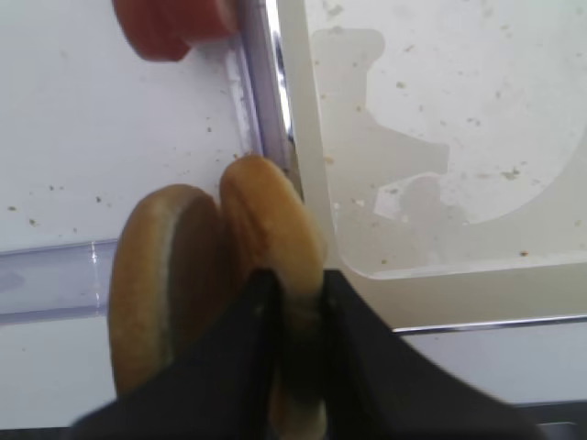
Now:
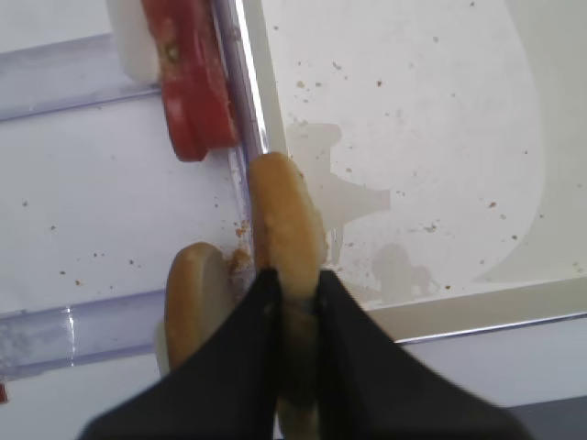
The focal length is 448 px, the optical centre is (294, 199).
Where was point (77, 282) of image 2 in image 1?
[31, 221]
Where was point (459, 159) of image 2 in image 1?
[568, 73]
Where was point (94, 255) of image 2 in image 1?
[51, 188]
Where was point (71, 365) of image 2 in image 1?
[34, 320]
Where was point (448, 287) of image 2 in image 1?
[524, 253]
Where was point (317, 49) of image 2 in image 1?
out of view
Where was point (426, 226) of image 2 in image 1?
[504, 171]
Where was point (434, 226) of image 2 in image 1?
[516, 172]
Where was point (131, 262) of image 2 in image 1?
[98, 200]
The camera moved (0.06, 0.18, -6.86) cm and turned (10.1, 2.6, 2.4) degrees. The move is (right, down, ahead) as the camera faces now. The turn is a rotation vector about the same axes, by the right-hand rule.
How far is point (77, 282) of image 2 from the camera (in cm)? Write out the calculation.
Match in image 1: (31, 221)
Lens distortion: small
Without the rotation = (31, 221) rotated by (-10.1, -2.6, -2.4) degrees = (-2, 316)
Disparity in x = -2 - 77 = -79 px
Pixels from centre = -2 - 294 = -296 px
Depth = (focal length × move right - pixels from centre × move ahead) / disparity = (448 × 0.06 - (-296) × (-6.86)) / (-79) = (26.88 - 2030.56) / (-79) = -2003.68 / (-79) = 25.4 cm
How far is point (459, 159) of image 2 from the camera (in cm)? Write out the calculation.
Match in image 1: (568, 73)
Lens distortion: small
Without the rotation = (568, 73) rotated by (-10.1, -2.6, -2.4) degrees = (529, 147)
Disparity in x = 529 - 459 = 70 px
Pixels from centre = 529 - 294 = 235 px
Depth = (focal length × move right - pixels from centre × move ahead) / disparity = (448 × 0.06 - 235 × (-6.86)) / 70 = (26.88 - (-1612.1)) / 70 = 1638.98 / 70 = 23.4 cm
